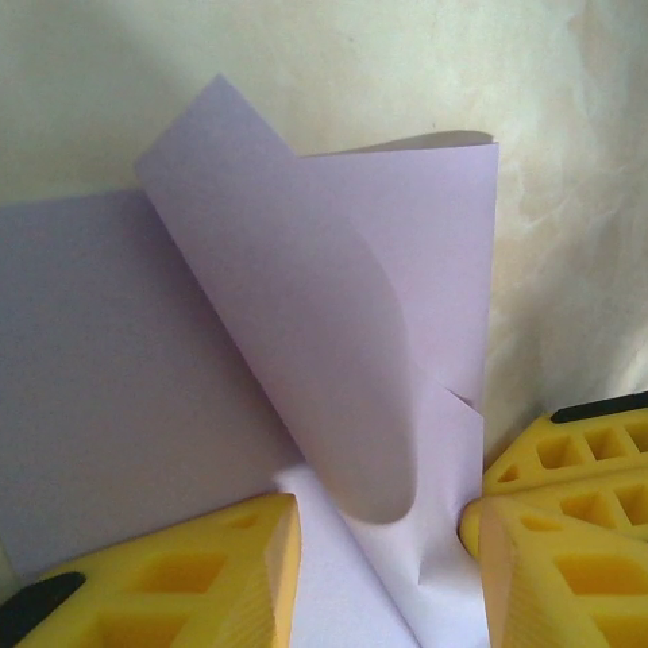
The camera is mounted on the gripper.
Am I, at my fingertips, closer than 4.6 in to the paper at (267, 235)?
Yes.

